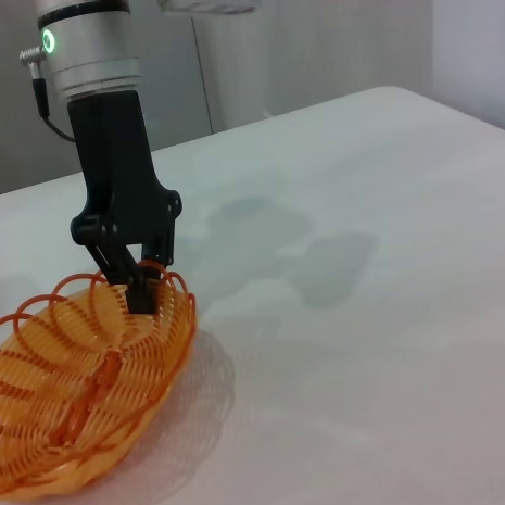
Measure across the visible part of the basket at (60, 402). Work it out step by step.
True span ~ 15.4 cm
Opposite edges: (0, 499), (120, 287)
Apparent span = sqrt((120 - 0)**2 + (499 - 287)**2) = 244 px
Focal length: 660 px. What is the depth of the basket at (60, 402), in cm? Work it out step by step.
Depth = focal length * true span / apparent span = 660 * 15.4 / 244 = 41.7 cm
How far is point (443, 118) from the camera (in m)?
0.720
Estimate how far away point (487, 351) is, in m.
0.416
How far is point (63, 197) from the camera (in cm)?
70.8
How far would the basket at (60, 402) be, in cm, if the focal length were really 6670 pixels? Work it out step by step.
Depth = focal length * true span / apparent span = 6670 * 15.4 / 244 = 421.0 cm
